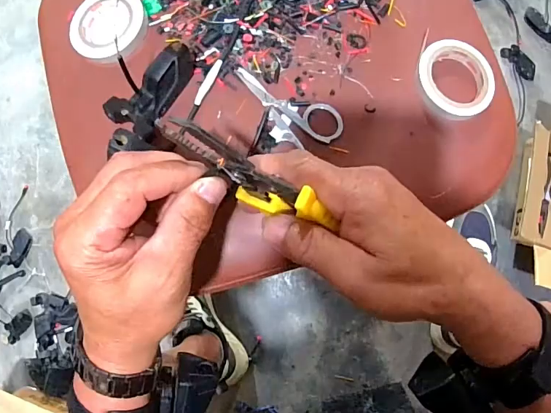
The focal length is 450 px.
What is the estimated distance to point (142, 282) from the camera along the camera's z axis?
0.213 m

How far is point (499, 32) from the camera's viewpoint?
77.5 centimetres

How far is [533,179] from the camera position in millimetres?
633

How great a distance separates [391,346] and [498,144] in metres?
0.534

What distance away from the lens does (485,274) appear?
0.234 meters

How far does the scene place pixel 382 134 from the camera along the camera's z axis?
1.095 feet

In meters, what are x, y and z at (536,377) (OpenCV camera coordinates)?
(0.156, 0.092, 0.215)

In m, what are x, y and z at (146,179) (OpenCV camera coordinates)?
(-0.063, -0.014, 0.216)

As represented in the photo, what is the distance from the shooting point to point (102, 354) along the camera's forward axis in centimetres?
23.0

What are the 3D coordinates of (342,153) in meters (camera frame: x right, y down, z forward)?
(0.051, -0.040, 0.335)

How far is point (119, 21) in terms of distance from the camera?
0.344 meters

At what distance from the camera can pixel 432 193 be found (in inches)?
12.92

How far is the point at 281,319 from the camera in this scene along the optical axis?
795 mm
